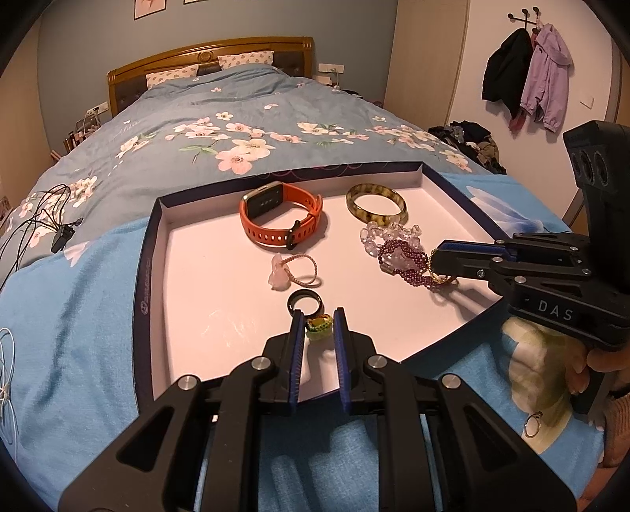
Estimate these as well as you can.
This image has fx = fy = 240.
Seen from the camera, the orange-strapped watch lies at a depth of 20.1 centimeters.
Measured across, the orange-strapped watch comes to 6.6 centimeters.
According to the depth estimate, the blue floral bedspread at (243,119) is 67.3 centimeters from the camera.
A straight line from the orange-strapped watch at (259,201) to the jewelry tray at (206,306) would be 9.9 centimeters long.
